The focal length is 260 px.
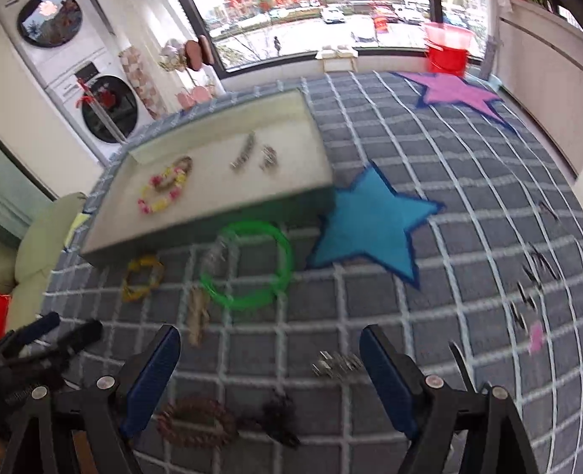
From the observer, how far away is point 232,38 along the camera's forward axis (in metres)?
1.550

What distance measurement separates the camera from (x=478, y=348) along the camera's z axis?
0.430 feet

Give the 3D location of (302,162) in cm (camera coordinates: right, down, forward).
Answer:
(1.3, -7.8, 26.6)

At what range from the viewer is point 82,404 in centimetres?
4.6

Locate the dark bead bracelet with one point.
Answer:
(197, 421)

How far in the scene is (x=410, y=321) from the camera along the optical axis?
0.512 feet

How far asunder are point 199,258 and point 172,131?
0.237 meters

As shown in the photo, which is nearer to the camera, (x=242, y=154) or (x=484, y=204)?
(x=484, y=204)

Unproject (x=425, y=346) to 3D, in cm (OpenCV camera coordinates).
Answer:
(9.0, 6.9, 14.4)

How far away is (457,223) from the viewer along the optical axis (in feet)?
0.621

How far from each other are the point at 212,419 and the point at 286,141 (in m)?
0.288

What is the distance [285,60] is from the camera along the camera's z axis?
1.655 meters

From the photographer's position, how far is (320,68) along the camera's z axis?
166.0cm

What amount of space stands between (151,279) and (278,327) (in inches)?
5.47

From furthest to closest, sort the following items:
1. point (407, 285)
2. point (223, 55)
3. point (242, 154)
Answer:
point (223, 55) > point (242, 154) > point (407, 285)

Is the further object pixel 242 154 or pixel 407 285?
pixel 242 154

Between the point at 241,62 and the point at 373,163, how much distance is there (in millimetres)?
2057

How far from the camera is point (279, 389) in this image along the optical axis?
0.486 ft
